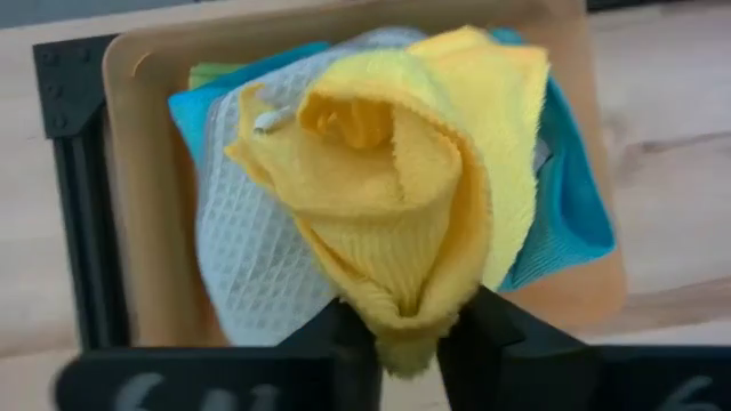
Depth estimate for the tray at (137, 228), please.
Somewhere near 214mm.

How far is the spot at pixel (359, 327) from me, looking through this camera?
Depth: 66mm.

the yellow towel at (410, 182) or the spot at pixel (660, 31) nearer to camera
It looks like the yellow towel at (410, 182) is nearer.

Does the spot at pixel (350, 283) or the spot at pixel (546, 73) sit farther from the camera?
The spot at pixel (546, 73) is the farther one.

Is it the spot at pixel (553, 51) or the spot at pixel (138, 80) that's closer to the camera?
The closer one is the spot at pixel (138, 80).

